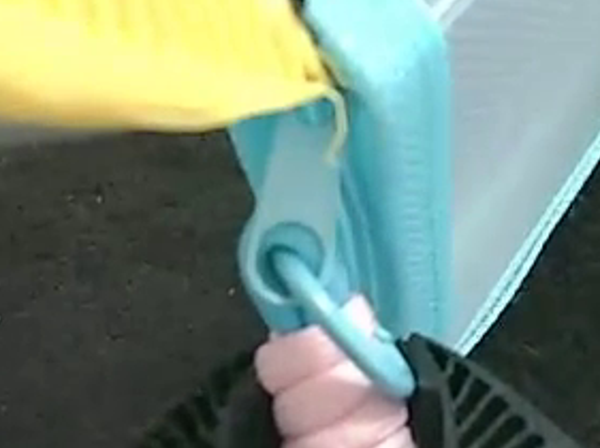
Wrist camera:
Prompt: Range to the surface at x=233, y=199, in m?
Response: ~0.203m

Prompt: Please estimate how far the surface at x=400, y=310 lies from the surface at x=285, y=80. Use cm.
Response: ~4.4cm

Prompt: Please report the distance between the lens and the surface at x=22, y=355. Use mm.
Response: ~190mm

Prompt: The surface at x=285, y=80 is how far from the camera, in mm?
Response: ~92mm

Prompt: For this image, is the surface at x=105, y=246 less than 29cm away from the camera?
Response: Yes

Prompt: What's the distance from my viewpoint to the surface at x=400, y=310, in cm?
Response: ~12.6cm

